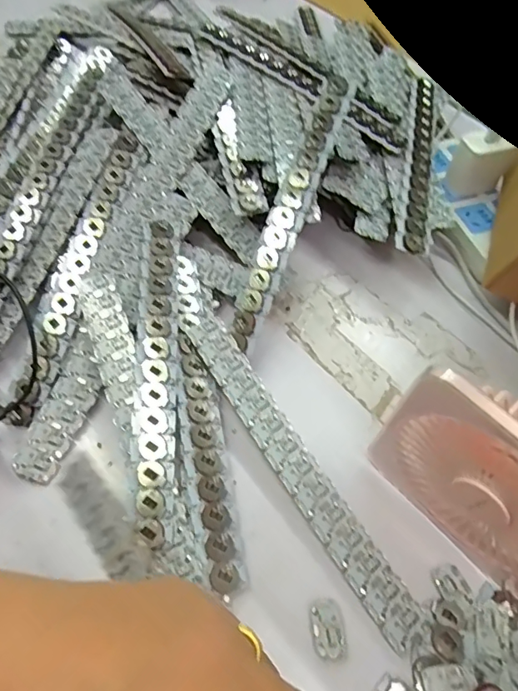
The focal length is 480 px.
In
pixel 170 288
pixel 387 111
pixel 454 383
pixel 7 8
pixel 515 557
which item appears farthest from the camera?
pixel 7 8

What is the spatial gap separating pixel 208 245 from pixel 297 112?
0.493 feet

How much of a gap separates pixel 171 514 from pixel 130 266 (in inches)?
7.76

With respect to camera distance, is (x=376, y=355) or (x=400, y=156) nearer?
(x=376, y=355)

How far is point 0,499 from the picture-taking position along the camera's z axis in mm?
324

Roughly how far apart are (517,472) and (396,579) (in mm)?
104

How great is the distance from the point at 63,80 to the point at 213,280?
0.882 ft

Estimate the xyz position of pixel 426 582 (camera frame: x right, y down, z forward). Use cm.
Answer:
(10.7, 15.2, 31.0)

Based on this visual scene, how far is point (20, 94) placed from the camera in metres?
0.475

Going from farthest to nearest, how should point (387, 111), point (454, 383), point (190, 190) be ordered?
point (387, 111) → point (190, 190) → point (454, 383)

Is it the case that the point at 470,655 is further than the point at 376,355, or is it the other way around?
the point at 376,355

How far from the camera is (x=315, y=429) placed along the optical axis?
1.162 feet

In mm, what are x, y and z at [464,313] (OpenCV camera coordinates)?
(182, -28, 428)

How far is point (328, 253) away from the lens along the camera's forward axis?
17.74 inches

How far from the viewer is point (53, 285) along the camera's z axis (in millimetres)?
388

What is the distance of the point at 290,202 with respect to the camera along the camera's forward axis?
1.270 feet

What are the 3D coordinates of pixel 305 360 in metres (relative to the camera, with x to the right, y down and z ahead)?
(0.037, 0.012, 0.386)

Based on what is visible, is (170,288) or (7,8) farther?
(7,8)

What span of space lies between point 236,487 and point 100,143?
321 mm

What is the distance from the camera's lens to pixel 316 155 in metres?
0.392

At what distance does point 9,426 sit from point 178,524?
145mm

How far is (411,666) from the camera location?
28.4 cm

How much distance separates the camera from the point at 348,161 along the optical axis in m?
0.435
